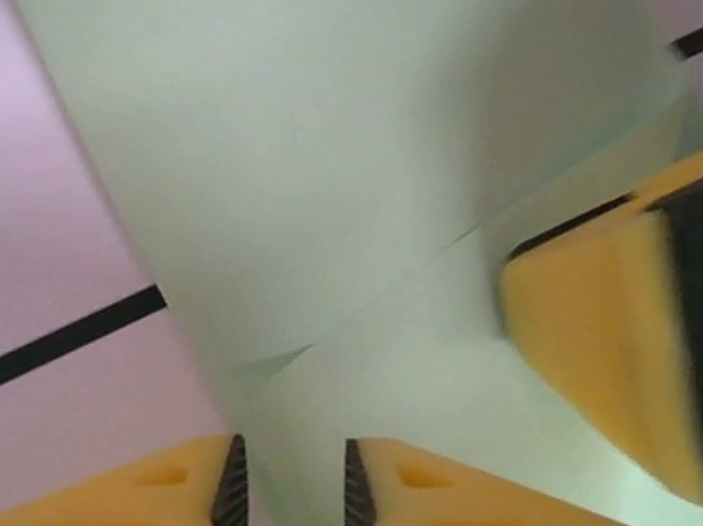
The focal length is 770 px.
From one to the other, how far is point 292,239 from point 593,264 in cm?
4.5

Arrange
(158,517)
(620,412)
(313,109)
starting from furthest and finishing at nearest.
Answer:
(313,109)
(620,412)
(158,517)

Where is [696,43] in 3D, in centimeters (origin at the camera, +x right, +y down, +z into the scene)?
(6.1, -3.9, 13.9)

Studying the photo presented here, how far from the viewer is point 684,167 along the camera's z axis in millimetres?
117

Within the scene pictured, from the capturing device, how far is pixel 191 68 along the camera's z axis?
0.381ft

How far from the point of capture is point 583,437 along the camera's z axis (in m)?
0.13

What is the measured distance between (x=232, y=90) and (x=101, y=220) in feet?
0.09

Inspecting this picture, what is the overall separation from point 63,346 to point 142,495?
4.3 cm

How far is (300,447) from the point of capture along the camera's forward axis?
0.390ft

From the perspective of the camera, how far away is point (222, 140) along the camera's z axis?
117mm

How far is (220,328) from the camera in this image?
4.58 inches

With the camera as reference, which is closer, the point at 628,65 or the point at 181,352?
the point at 181,352

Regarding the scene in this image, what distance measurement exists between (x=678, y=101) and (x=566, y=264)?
0.174 feet

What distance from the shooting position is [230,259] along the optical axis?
11.7cm

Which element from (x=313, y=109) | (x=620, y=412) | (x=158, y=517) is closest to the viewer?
(x=158, y=517)

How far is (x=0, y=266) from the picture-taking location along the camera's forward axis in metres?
0.11

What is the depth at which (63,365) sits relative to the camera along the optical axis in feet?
0.36

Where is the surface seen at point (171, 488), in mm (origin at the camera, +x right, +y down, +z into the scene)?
(-18, 22, 78)

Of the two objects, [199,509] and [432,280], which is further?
[432,280]

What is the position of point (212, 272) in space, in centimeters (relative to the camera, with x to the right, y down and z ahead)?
(-2.1, 0.1, 11.6)

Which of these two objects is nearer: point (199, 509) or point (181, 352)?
point (199, 509)

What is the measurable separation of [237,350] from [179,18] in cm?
5.2
